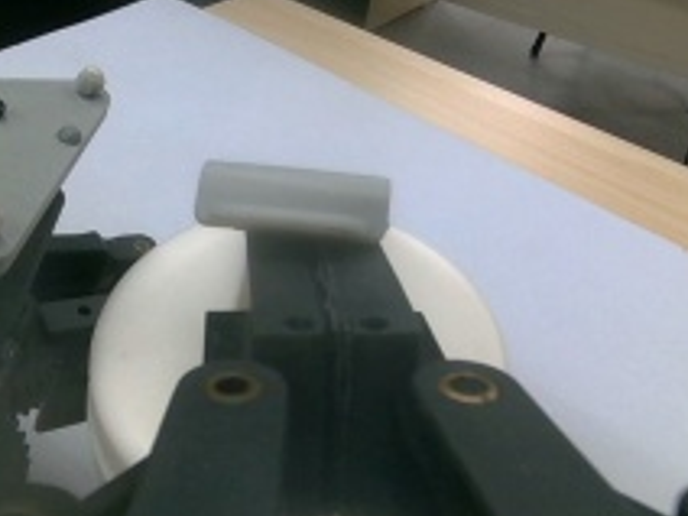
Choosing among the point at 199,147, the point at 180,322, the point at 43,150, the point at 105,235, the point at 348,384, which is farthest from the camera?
the point at 199,147

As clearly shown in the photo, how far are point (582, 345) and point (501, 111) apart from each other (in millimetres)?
212

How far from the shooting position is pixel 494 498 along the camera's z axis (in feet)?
0.189

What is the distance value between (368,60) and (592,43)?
1.063m

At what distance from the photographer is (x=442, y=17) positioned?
2103 millimetres

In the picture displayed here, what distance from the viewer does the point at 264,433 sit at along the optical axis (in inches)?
2.49

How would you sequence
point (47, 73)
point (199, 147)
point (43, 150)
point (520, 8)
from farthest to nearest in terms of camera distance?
point (520, 8) → point (47, 73) → point (199, 147) → point (43, 150)

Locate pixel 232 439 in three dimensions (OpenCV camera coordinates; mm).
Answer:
(-10, 16, 62)

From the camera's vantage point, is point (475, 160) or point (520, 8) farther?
point (520, 8)

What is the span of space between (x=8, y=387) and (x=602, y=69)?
1.993 m

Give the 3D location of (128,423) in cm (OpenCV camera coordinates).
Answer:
(-3.3, 2.5, 10.4)

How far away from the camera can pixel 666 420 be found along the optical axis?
0.888 feet

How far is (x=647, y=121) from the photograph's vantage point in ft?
5.726

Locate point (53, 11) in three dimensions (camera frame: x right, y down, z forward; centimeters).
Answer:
(-34.0, -29.0, 77.7)

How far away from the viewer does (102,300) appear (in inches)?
6.74

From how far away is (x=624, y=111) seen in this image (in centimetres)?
177.3

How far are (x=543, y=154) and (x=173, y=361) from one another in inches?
13.67

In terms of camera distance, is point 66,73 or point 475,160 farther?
point 66,73

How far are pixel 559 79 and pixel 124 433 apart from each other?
6.308 ft

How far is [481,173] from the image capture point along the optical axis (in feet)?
1.220

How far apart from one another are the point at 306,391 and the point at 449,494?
22mm

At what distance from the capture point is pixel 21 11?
0.743 m
